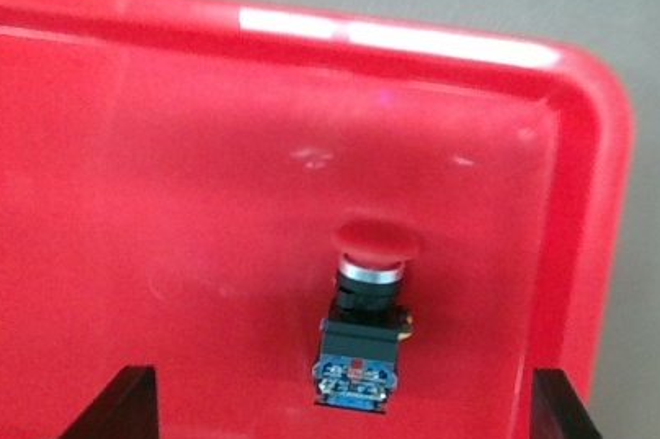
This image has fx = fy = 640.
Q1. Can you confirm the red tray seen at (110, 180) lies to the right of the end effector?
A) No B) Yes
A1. A

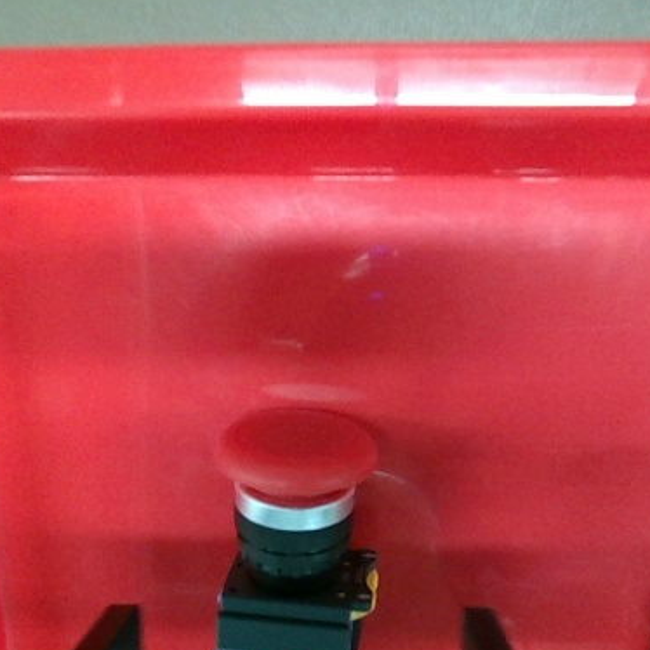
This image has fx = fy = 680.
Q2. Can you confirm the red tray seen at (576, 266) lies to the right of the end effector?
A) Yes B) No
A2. A

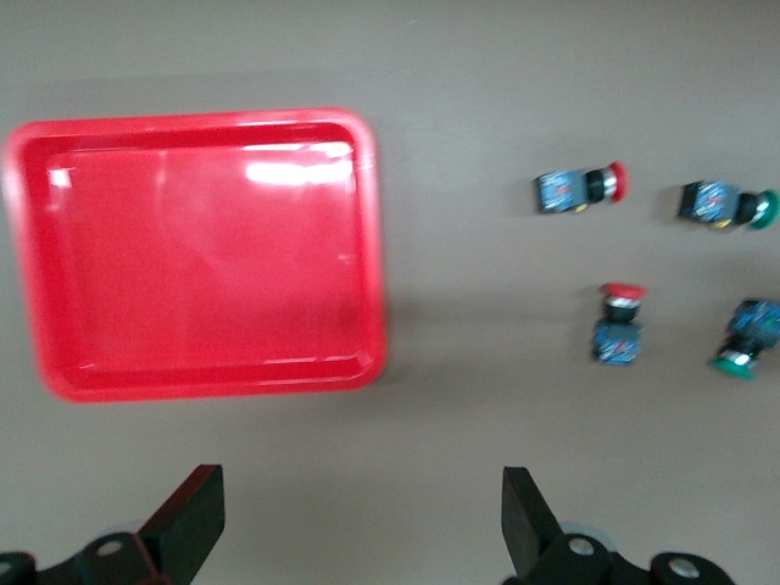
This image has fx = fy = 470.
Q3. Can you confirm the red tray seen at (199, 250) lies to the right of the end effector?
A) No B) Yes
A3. A

